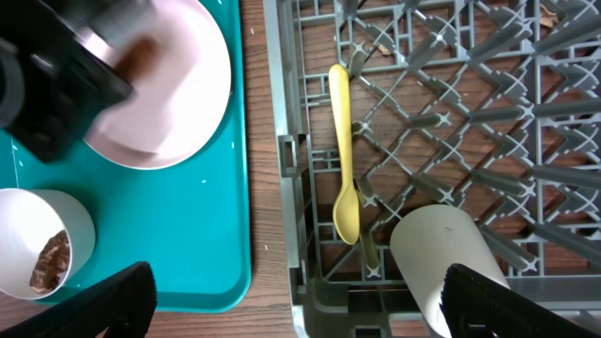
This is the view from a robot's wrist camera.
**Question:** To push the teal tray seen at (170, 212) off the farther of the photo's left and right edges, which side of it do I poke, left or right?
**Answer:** left

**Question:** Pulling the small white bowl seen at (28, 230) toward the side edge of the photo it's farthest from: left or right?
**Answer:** right

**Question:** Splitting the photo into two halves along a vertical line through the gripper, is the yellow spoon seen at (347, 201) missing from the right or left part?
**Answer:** left

